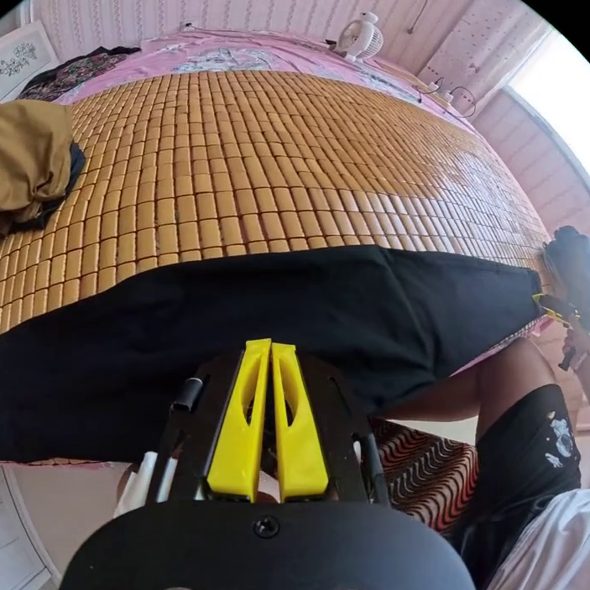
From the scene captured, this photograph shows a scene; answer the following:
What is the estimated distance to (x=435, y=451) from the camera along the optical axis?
286 mm

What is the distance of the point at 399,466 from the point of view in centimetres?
29.9

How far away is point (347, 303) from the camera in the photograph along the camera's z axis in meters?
0.24

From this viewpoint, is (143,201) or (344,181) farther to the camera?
(344,181)

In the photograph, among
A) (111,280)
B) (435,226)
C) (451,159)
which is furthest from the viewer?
(451,159)

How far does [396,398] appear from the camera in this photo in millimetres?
225

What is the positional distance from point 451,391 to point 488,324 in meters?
0.24

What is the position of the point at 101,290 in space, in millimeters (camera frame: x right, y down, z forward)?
(-198, -14, 196)

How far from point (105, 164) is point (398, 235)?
44.3 centimetres

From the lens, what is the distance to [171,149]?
0.959 ft

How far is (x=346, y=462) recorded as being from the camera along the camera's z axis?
58 mm

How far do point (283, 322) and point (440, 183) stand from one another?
465 mm

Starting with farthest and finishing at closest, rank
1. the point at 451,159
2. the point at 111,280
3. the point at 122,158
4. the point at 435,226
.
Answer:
1. the point at 451,159
2. the point at 435,226
3. the point at 122,158
4. the point at 111,280

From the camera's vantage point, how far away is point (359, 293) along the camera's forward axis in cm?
24.9

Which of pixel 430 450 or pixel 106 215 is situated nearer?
pixel 106 215

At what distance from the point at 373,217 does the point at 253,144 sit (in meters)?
0.21

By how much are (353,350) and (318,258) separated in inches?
3.89

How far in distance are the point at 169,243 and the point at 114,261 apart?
0.208 ft

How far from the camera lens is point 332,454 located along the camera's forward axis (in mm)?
61

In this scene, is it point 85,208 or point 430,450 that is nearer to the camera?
point 85,208

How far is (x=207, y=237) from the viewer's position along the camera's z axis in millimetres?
245

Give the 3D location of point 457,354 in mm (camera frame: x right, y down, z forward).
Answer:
(212, 67, 260)

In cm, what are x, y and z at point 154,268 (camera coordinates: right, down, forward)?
(-13.9, -3.2, 21.4)
